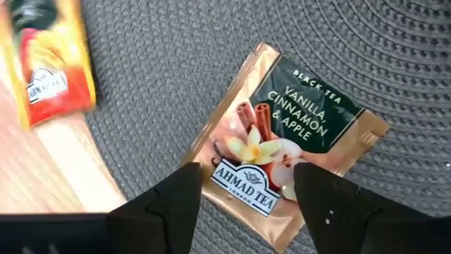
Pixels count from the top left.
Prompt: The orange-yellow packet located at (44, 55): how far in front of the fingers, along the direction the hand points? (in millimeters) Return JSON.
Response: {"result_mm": 40}

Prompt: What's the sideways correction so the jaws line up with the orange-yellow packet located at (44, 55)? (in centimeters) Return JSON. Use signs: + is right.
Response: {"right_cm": -11.5}

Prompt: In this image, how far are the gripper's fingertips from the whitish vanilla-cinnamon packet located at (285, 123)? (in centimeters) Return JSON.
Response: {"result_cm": 2.7}

